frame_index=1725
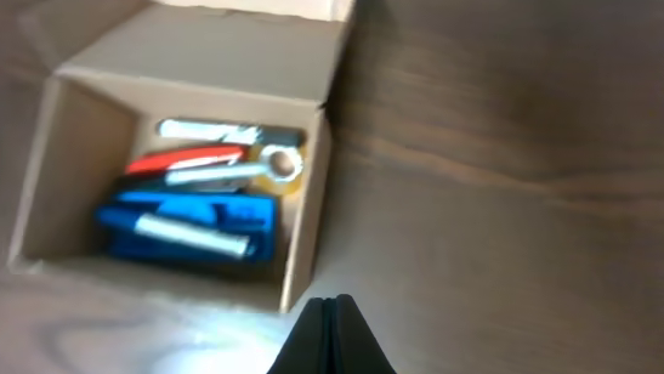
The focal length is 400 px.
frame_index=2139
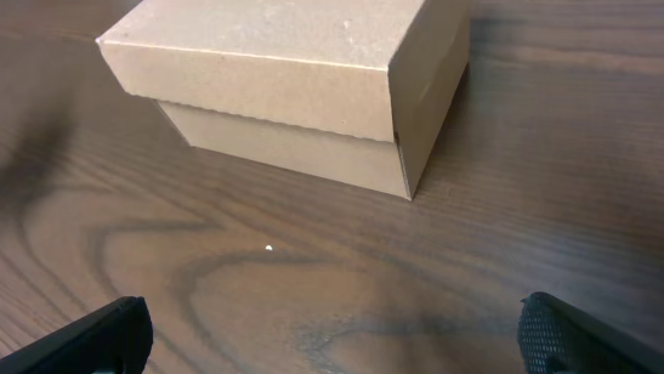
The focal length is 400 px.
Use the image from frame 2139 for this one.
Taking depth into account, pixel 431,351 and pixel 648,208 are 5.3 inches apart.
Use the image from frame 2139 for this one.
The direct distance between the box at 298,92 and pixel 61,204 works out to 10.2 inches.
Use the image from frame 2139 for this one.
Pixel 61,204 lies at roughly 12.9 inches from the camera.
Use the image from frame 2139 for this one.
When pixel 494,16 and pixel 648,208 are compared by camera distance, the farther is pixel 494,16.
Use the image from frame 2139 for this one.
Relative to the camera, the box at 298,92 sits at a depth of 7.4 inches.
